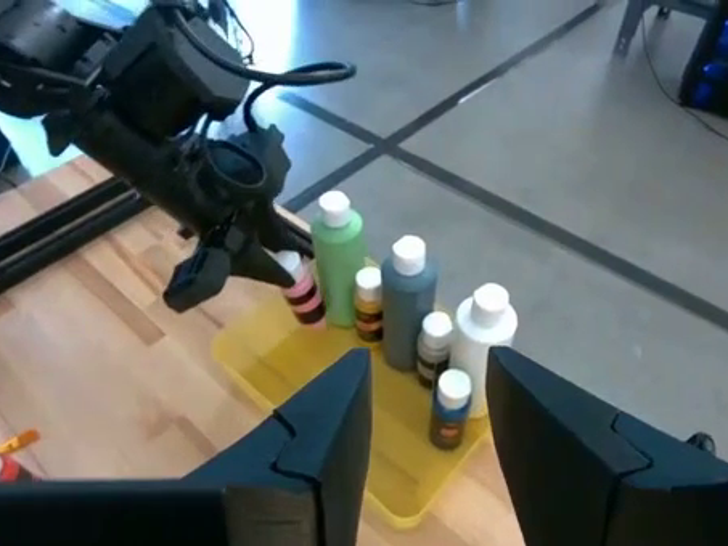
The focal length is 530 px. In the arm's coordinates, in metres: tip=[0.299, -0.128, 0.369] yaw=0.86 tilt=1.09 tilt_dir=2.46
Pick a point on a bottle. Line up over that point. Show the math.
Bottle: at (302, 294)
Spot straight below the gripper: below the image
Offset right in the image ~ -0.113 m
Offset up in the image ~ 0.269 m
Image right, in the arm's axes = (cos(yaw), sin(yaw)) = (cos(0.86), sin(0.86)) = (0.652, 0.758)
Image up, in the arm's axes = (-sin(yaw), cos(yaw)) = (-0.758, 0.652)
Move = offset right * image right + offset up * image up = -0.113 * (0.652, 0.758) + 0.269 * (-0.758, 0.652) = (-0.278, 0.090) m
New position = tip + move = (0.299, -0.128) + (-0.278, 0.090) = (0.021, -0.038) m
Distance to move = sqrt((-0.278)**2 + 0.090**2) = 0.292 m
Lined up already (within 0.02 m)? 0.292 >= 0.02, so no
